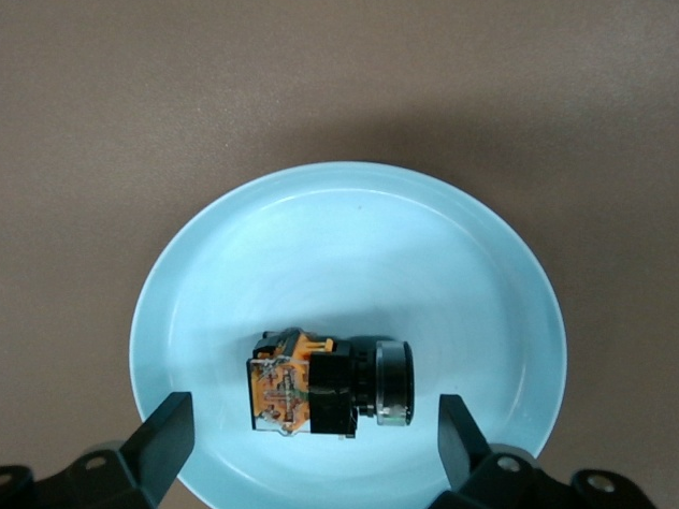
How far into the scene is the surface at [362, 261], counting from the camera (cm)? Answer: 17.9
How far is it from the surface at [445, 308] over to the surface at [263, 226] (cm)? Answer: 8.7
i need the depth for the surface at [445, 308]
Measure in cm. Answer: 18.3
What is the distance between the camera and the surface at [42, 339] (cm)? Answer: 19.9
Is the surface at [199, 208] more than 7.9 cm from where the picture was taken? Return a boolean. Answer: true
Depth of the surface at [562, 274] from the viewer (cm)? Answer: 18.2
